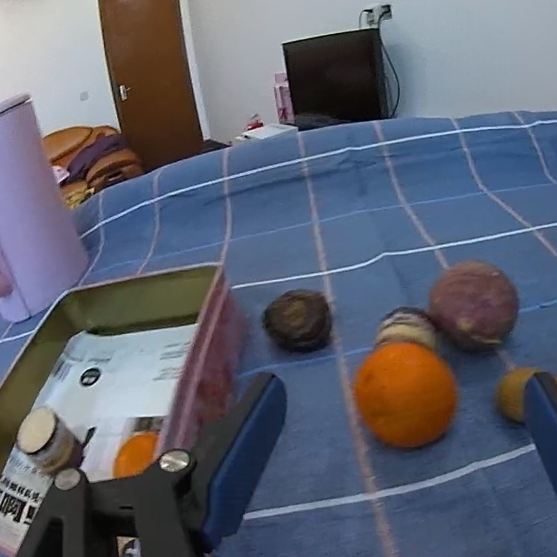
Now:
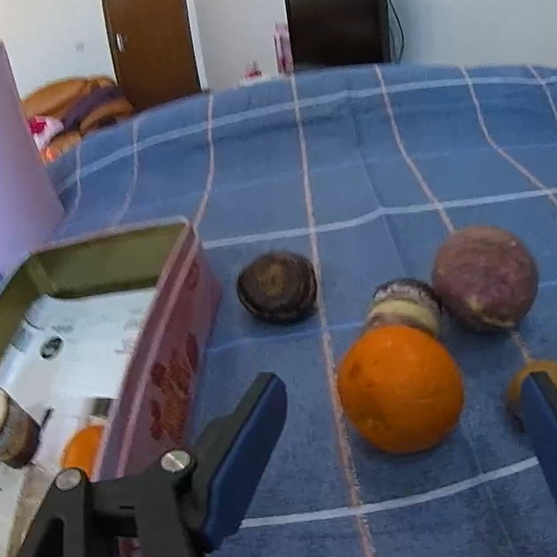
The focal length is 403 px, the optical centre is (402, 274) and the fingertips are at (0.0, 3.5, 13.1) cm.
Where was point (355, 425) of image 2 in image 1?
[369, 426]
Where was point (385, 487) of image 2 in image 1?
[396, 476]
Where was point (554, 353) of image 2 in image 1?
[536, 364]
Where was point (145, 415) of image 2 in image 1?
[192, 428]
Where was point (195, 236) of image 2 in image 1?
[226, 277]
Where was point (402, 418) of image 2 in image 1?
[408, 414]
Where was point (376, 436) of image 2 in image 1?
[386, 431]
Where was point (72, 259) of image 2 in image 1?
[107, 298]
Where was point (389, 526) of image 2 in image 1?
[400, 507]
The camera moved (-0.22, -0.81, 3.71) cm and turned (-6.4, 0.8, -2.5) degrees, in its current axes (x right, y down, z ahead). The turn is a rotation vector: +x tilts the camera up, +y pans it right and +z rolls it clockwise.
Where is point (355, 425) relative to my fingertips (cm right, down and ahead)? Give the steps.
Match in image 1: (369, 426)
Lens distortion: small
Corrected for the turn = (369, 426) rotated by (6.4, -0.8, 2.5) degrees = (359, 375)
Shift in y = 375 - 425 = -50 px
Pixels from centre = 375 - 274 = 101 px
Depth = (focal length × move down - pixels from centre × move ahead) / shift = (403 × (-0.81) - 101 × 3.71) / (-50) = (-326.43 - 374.71) / (-50) = -701.14 / (-50) = 14.0 cm
Right of the camera ≈ -1.8 cm
Down from the camera ≈ 5.6 cm
Offset = (right, down, depth) - fingertips = (-1.8, 5.6, 14.0) - (0.0, 3.5, 13.1) = (-1.8, 2.1, 0.9) cm
Between the fingers? no
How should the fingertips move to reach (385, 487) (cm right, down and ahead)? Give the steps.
Match in image 1: (396, 476)
Lens distortion: large, but it mostly cancels out here
Corrected for the turn = (396, 476) rotated by (6.4, -0.8, 2.5) degrees = (383, 422)
Shift in y = 422 - 487 = -65 px
Pixels from centre = 422 - 274 = 148 px
Depth = (focal length × move down - pixels from centre × move ahead) / shift = (403 × (-0.81) - 148 × 3.71) / (-65) = (-326.43 - 549.08) / (-65) = -875.51 / (-65) = 13.5 cm
Right of the camera ≈ -0.6 cm
Down from the camera ≈ 7.9 cm
Offset = (right, down, depth) - fingertips = (-0.6, 7.9, 13.5) - (0.0, 3.5, 13.1) = (-0.6, 4.4, 0.4) cm
Between the fingers? no
